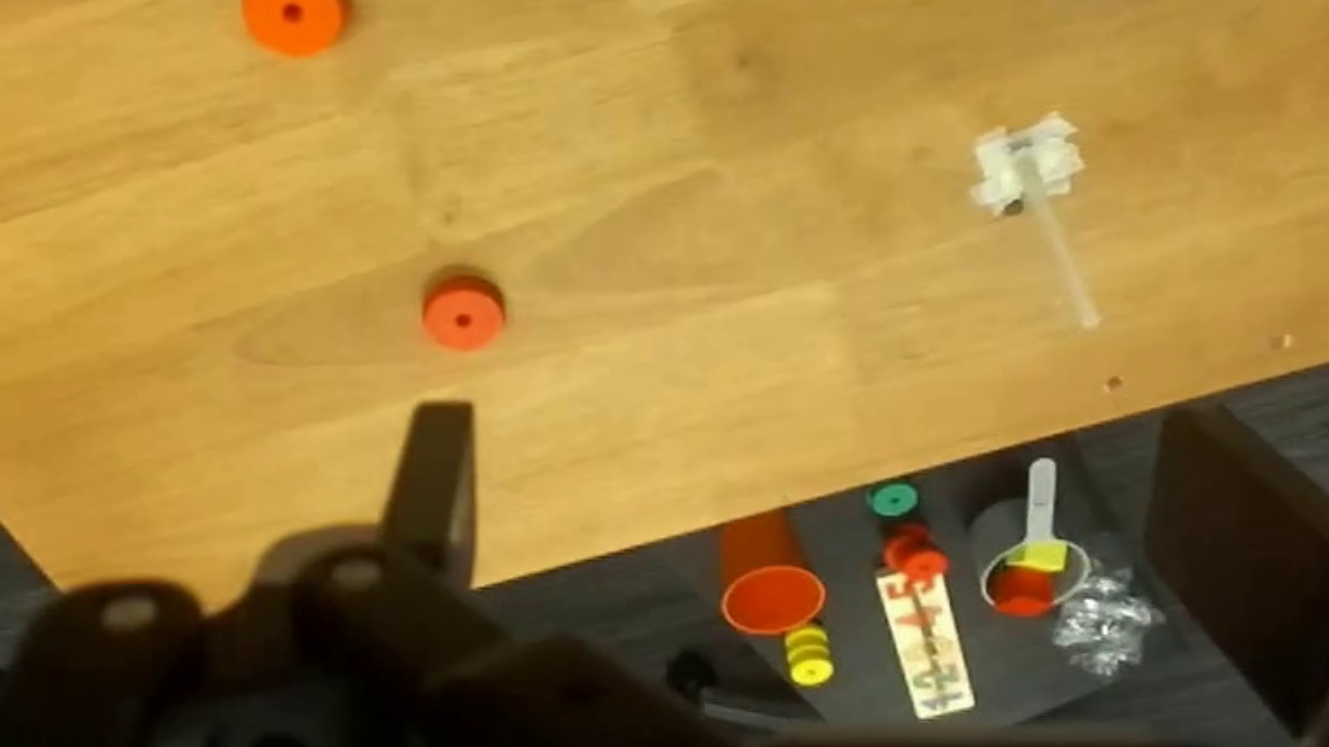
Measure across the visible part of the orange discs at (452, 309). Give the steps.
Real size ~ 3.8 cm
Edge pixels: (421, 309), (506, 309)
Size in pixels = 506 - 421 = 85 px
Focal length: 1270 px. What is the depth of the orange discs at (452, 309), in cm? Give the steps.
Distance from the camera = focal length * real size / size in pixels = 1270 * 3.8 / 85 = 56.8 cm
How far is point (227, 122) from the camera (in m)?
0.518
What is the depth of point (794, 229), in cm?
57.1
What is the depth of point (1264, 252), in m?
0.598
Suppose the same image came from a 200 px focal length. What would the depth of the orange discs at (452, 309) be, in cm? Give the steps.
Distance from the camera = focal length * real size / size in pixels = 200 * 3.8 / 85 = 8.9 cm
